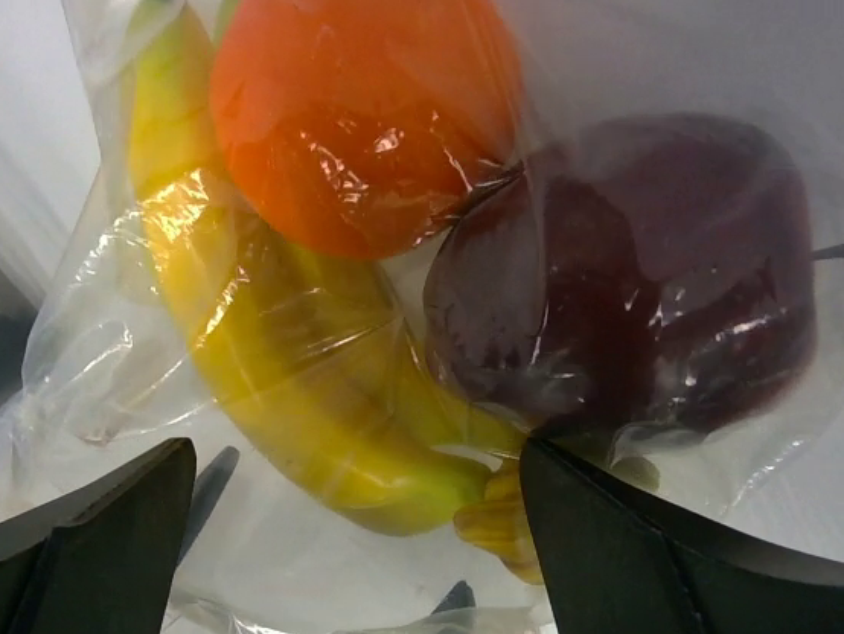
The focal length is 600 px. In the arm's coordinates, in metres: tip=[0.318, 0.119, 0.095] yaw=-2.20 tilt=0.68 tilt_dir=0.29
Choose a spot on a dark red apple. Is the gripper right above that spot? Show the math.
Dark red apple: at (628, 288)
Where the gripper would land: (483, 335)
Gap right in the image: about 0.052 m
Gap up in the image: about 0.045 m
Image right, in the arm's axes = (cos(yaw), sin(yaw)) = (cos(-2.20), sin(-2.20)) = (-0.589, -0.808)
Image up, in the arm's axes = (-sin(yaw), cos(yaw)) = (0.808, -0.589)
Move = gap right * image right + gap up * image up = 0.052 * (-0.589, -0.808) + 0.045 * (0.808, -0.589) = (0.006, -0.069) m
New position = tip + move = (0.318, 0.119) + (0.006, -0.069) = (0.324, 0.050) m
Distance to move = sqrt(0.006^2 + (-0.069)^2) = 0.069 m
Lined up (within 0.02 m)? 0.069 >= 0.02, so no
